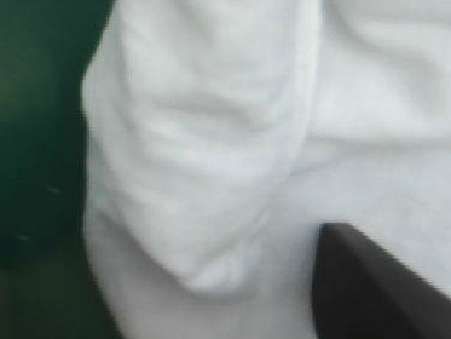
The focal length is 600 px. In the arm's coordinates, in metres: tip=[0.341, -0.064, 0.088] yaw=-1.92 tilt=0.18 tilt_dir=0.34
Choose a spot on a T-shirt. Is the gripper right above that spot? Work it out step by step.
T-shirt: pixel (213, 141)
Where the gripper would land: (155, 266)
Gap right in the image ≈ 0.012 m
Gap up in the image ≈ 0.034 m
Image right, in the arm's axes = (cos(yaw), sin(yaw)) = (cos(-1.92), sin(-1.92)) = (-0.342, -0.940)
Image up, in the arm's axes = (-sin(yaw), cos(yaw)) = (0.940, -0.342)
Move = gap right × image right + gap up × image up = 0.012 × (-0.342, -0.940) + 0.034 × (0.940, -0.342) = (0.028, -0.023) m
Target = tip + move = (0.341, -0.064) + (0.028, -0.023) = (0.369, -0.087) m
Distance to move = √(0.028² + (-0.023)²) = 0.036 m
Lined up (within 0.02 m)? 0.036 ≥ 0.02, so no
